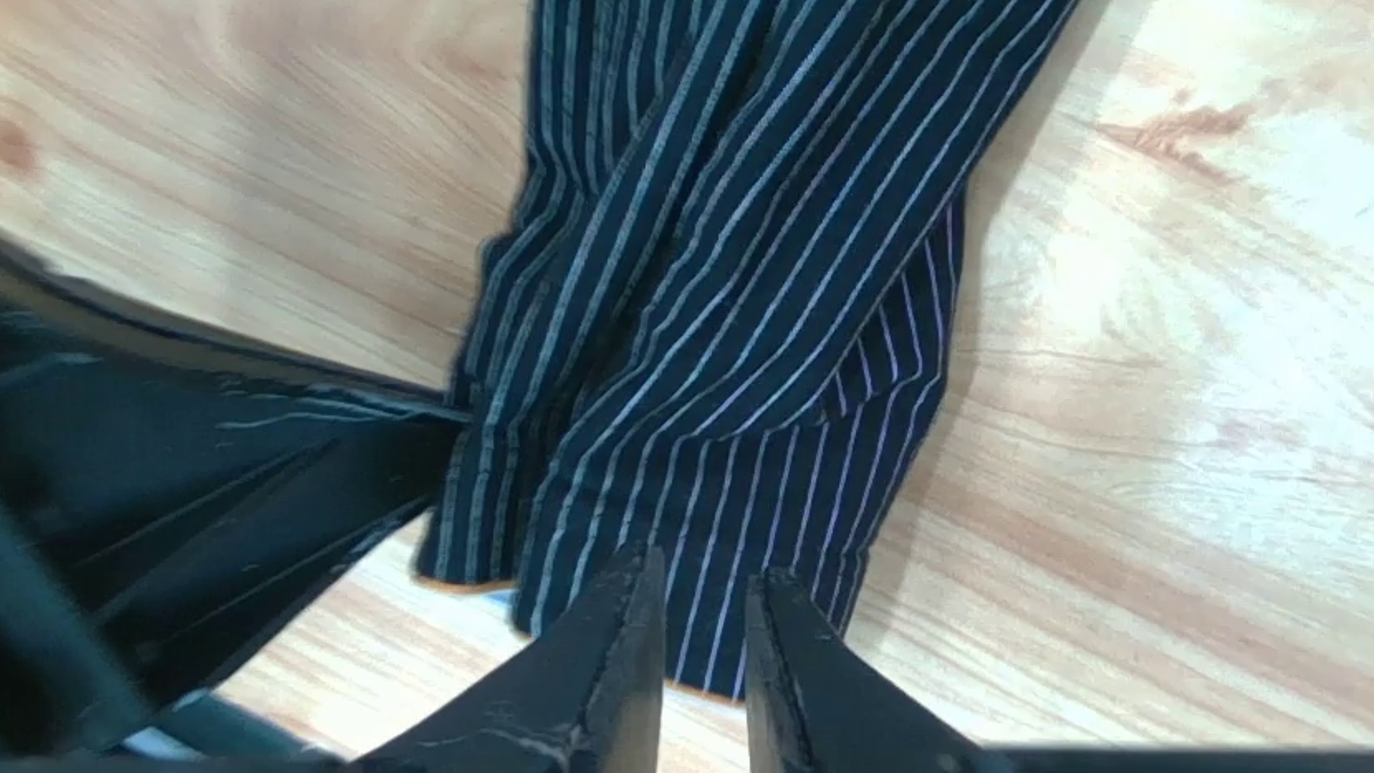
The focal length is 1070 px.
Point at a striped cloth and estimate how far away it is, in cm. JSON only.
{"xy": [803, 22], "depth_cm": 18.0}
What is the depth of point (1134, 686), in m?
0.206
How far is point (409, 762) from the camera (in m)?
0.079
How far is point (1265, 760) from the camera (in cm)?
3.5
